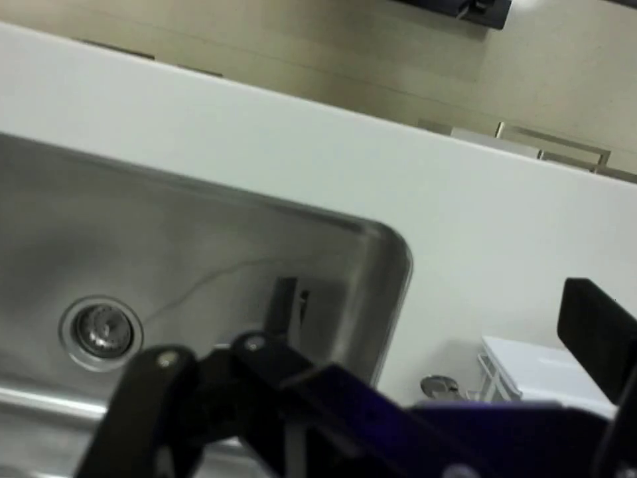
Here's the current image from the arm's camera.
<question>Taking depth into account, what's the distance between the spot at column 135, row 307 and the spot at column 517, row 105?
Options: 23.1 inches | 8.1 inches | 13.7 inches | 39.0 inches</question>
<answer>39.0 inches</answer>
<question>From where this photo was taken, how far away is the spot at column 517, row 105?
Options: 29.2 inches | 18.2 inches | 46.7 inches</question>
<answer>46.7 inches</answer>
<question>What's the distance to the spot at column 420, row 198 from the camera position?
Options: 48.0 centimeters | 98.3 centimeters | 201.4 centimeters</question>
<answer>48.0 centimeters</answer>
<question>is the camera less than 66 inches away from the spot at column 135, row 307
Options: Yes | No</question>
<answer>Yes</answer>
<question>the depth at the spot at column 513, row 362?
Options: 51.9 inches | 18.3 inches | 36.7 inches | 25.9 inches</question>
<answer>18.3 inches</answer>
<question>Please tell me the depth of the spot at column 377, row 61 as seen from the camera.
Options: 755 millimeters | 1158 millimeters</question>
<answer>1158 millimeters</answer>
